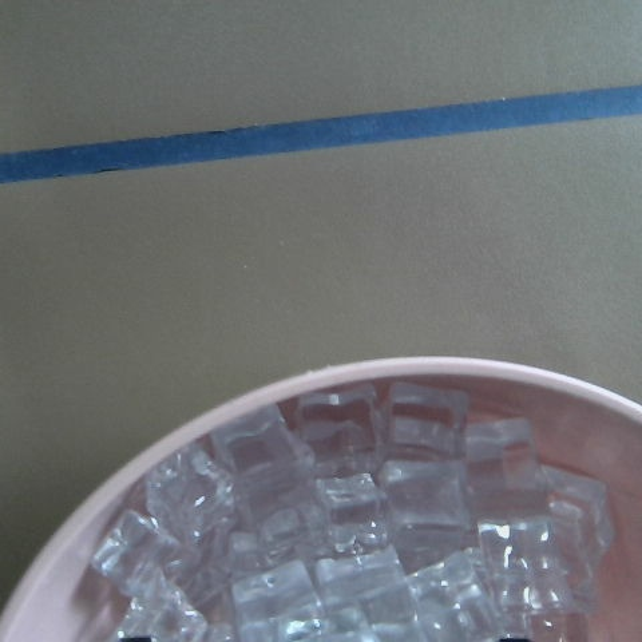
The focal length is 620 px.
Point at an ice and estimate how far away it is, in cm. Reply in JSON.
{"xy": [352, 500], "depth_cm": 17.8}
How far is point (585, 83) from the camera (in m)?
0.220
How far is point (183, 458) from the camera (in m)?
0.166
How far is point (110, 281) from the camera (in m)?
0.220
